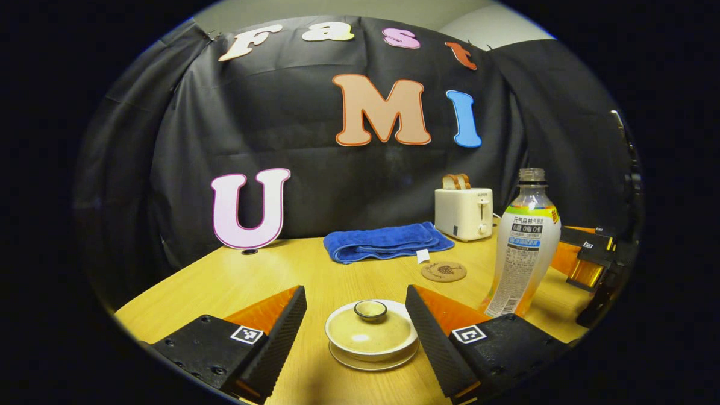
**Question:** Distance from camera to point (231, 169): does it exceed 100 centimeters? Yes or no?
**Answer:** No

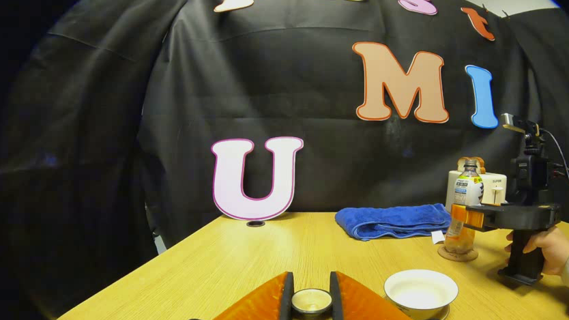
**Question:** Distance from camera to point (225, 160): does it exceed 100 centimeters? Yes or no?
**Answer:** No

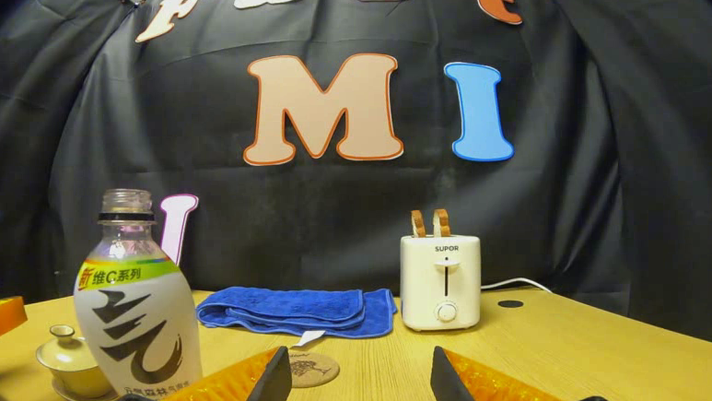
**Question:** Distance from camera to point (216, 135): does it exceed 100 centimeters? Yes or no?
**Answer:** No

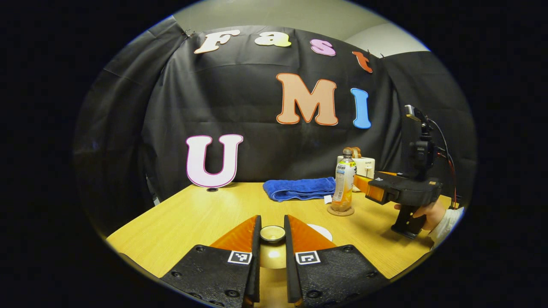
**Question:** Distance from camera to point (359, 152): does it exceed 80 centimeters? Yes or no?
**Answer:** No

